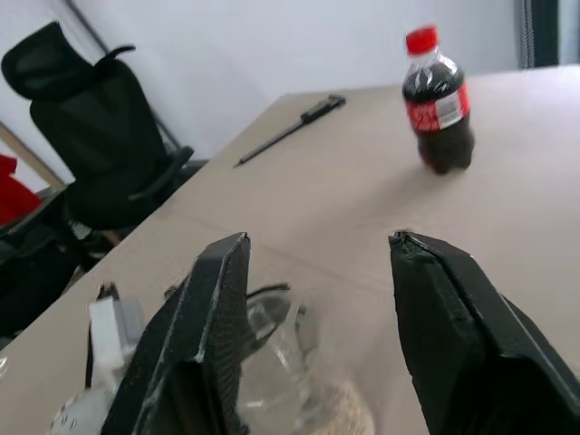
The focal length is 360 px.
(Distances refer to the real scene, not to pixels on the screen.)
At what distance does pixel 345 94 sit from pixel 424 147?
330mm

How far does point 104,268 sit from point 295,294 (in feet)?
1.374

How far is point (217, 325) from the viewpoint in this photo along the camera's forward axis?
0.064 metres

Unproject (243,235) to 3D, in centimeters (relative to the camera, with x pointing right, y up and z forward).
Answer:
(-1.1, -0.5, 9.7)

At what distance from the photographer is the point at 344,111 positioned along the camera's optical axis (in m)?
0.624

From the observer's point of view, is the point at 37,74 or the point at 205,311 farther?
the point at 37,74

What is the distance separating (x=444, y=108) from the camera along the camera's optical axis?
13.53 inches

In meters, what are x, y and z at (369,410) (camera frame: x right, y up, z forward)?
(0.059, -0.138, 0.253)

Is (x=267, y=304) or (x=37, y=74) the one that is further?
(x=37, y=74)

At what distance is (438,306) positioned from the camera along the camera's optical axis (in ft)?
0.220

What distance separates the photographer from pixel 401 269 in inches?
3.48

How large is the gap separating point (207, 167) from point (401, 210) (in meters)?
0.464

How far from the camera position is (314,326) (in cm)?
32.5

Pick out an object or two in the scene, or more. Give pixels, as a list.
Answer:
- mug (280, 363)
- black office chair (101, 145)

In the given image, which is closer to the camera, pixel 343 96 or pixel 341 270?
pixel 341 270

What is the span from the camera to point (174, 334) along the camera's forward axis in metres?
0.061

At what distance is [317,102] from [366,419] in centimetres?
58.1

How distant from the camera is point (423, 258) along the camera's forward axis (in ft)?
0.254
